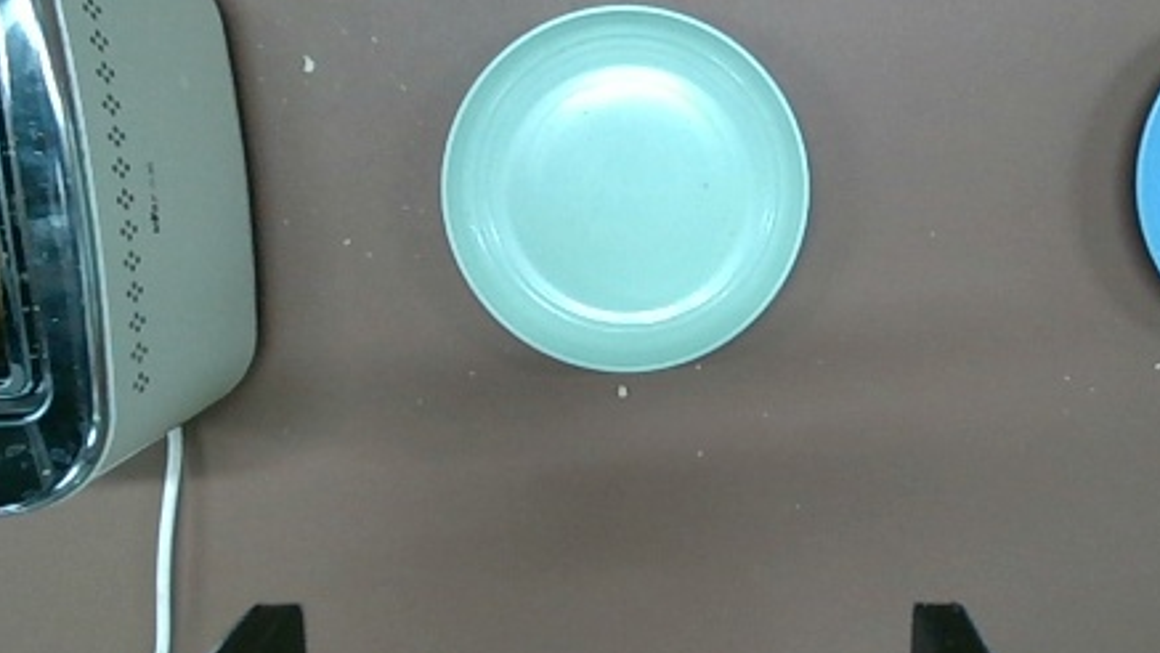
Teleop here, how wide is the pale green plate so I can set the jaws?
19.7 centimeters.
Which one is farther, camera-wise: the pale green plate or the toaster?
The pale green plate.
